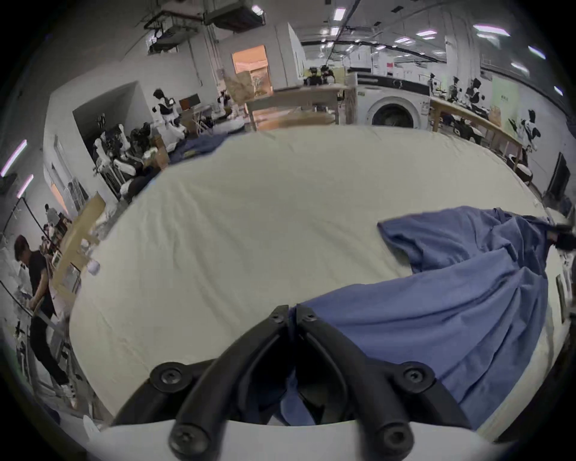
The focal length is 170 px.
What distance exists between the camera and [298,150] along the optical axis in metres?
0.515

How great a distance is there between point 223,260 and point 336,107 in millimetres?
1489

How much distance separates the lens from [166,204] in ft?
1.407

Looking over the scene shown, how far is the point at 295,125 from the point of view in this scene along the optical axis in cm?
126.4

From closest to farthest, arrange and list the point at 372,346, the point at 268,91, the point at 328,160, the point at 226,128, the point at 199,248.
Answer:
the point at 372,346, the point at 199,248, the point at 328,160, the point at 268,91, the point at 226,128

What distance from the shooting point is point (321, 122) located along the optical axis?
1.223 meters

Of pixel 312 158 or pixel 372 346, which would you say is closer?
pixel 372 346

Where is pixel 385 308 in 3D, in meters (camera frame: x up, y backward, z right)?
(-0.073, -0.135, 0.091)

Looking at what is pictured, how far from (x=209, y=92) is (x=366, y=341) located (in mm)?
6275

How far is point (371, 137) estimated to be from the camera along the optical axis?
553 mm

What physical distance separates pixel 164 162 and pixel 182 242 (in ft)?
9.333

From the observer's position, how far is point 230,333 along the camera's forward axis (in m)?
0.189

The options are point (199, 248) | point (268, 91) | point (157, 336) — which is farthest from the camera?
point (268, 91)

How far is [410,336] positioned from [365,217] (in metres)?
0.210

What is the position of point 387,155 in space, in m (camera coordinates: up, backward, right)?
(0.234, -0.436, 0.306)

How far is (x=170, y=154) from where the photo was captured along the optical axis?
8.591 feet

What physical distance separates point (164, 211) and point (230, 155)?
0.327 m

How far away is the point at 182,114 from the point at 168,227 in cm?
490.6

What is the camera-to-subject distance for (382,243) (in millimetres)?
243

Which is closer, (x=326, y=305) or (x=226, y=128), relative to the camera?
(x=326, y=305)

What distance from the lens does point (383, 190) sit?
0.326 m

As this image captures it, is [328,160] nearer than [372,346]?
No

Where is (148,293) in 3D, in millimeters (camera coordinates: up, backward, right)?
(-119, -239, -267)
